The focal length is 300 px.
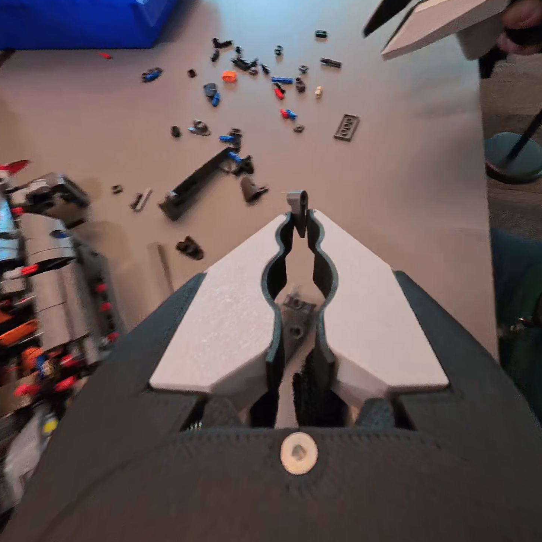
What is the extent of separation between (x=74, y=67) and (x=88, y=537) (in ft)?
1.616

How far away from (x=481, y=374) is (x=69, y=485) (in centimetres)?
8.0

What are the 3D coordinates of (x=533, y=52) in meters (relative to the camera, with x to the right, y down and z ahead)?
(0.178, -0.149, 0.172)

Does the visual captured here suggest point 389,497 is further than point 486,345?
No

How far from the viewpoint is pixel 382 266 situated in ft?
0.308

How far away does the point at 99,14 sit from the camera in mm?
341

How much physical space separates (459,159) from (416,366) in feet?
0.793

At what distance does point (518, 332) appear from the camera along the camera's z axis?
18.4cm

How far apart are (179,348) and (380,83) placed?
32.7 cm

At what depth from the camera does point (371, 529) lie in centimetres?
4.4

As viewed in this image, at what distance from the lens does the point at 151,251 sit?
0.241m

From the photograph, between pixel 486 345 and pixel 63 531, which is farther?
pixel 486 345

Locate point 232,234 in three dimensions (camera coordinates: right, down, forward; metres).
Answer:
(-0.029, -0.031, 0.244)

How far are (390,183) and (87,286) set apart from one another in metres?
0.246

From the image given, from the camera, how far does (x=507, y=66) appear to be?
1.217m

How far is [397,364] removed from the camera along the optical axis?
67mm

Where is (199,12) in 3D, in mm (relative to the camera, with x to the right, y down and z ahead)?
(-96, -357, 393)

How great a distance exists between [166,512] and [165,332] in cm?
3.9

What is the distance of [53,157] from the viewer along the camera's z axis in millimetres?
317

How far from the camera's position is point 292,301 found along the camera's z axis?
20.3 centimetres
